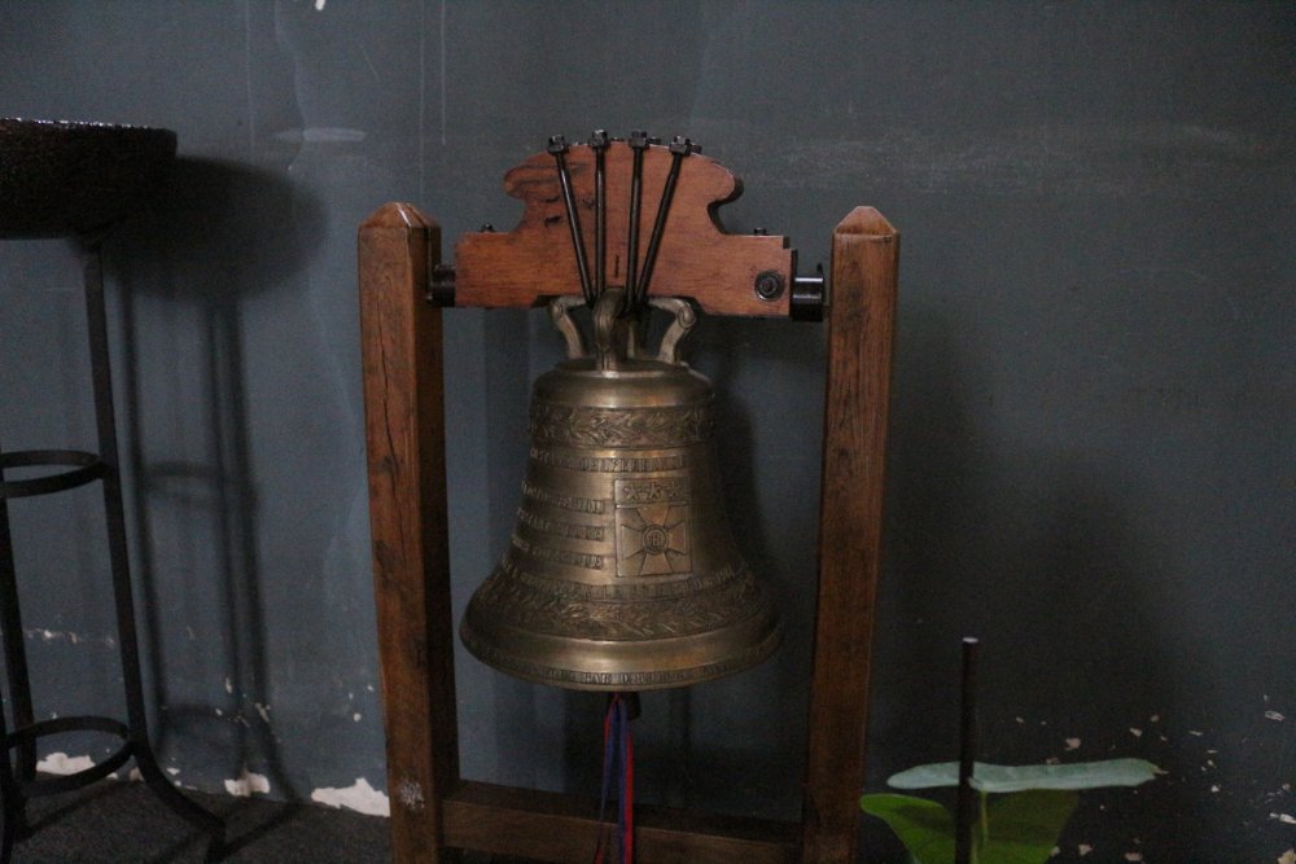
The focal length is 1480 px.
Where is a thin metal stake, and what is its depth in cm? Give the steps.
Pixel: (634, 210)
Opposite edges: (630, 306), (639, 130)
Size in pixels = sqrt((639 - 630)^2 + (306 - 130)^2) = 176 px
Actual size ≈ 15.8 cm
Depth = focal length * actual size / size in pixels = 1480 * 15.8 / 176 = 132.9 cm
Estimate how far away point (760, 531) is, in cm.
171.8
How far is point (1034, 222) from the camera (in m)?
1.59
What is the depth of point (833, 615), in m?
1.35
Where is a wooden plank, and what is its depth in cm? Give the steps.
Pixel: (681, 244)
Opposite edges: (463, 236), (784, 241)
Size in pixels = sqrt((784 - 463)^2 + (241 - 236)^2) = 321 px
Actual size ≈ 29.0 cm
Depth = focal length * actual size / size in pixels = 1480 * 29.0 / 321 = 133.7 cm
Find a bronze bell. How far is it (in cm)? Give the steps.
Pixel: (620, 530)
Opposite edges: (620, 293), (620, 689)
Size in pixels = 689 - 293 = 396 px
Actual size ≈ 35.7 cm
Depth = focal length * actual size / size in pixels = 1480 * 35.7 / 396 = 133.4 cm
